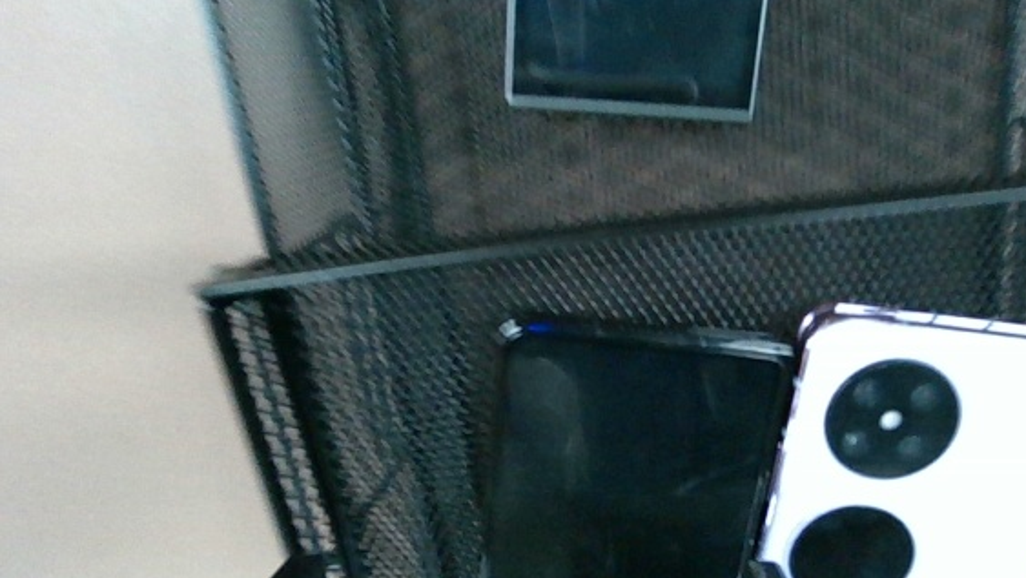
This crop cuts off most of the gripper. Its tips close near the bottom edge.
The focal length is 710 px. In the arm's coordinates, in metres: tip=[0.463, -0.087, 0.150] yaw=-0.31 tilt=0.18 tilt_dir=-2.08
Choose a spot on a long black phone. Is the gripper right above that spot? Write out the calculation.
Long black phone: pixel (629, 473)
Spot straight below the gripper: (551, 503)
Gap right in the image ~ 0.022 m
Gap up in the image ~ 0.011 m
Image right, in the arm's axes = (cos(yaw), sin(yaw)) = (cos(-0.31), sin(-0.31)) = (0.952, -0.305)
Image up, in the arm's axes = (-sin(yaw), cos(yaw)) = (0.305, 0.952)
Move = gap right * image right + gap up * image up = 0.022 * (0.952, -0.305) + 0.011 * (0.305, 0.952) = (0.024, 0.004) m
Target = tip + move = (0.463, -0.087) + (0.024, 0.004) = (0.487, -0.083) m
Length of the move = sqrt(0.024**2 + 0.004**2) = 0.024 m
Lined up (within 0.02 m)? 0.024 >= 0.02, so no
